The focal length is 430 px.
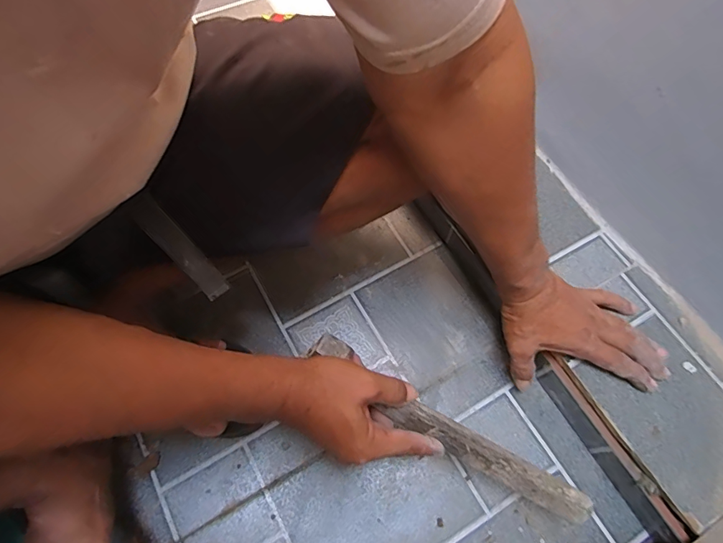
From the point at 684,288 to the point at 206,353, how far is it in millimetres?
530

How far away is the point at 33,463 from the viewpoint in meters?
0.366

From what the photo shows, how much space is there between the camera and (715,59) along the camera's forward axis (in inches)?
14.87

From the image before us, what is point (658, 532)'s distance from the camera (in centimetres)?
43.9

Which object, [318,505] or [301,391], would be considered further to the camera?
[318,505]

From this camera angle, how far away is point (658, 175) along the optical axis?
1.555ft

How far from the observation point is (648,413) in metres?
0.452

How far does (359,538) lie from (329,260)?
0.332 m

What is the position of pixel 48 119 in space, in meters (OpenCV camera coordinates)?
(-0.148, -0.072, 0.202)

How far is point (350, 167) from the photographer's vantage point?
374 millimetres

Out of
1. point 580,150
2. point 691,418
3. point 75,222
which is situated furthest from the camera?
point 580,150

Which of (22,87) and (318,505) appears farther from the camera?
(318,505)

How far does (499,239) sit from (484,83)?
0.456ft

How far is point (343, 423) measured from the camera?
340 mm

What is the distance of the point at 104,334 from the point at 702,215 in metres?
0.574

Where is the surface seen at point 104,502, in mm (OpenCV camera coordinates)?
(-251, 227, 409)

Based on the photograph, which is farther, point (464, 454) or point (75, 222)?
point (464, 454)

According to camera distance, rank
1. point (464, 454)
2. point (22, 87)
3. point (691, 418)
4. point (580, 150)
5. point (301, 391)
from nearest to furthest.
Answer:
point (22, 87) < point (301, 391) < point (464, 454) < point (691, 418) < point (580, 150)

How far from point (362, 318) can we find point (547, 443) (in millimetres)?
262

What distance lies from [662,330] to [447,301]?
0.246m

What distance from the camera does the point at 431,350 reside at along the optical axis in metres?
0.538

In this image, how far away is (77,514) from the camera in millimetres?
384

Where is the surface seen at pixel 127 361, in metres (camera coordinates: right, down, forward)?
(-0.157, 0.060, 0.283)
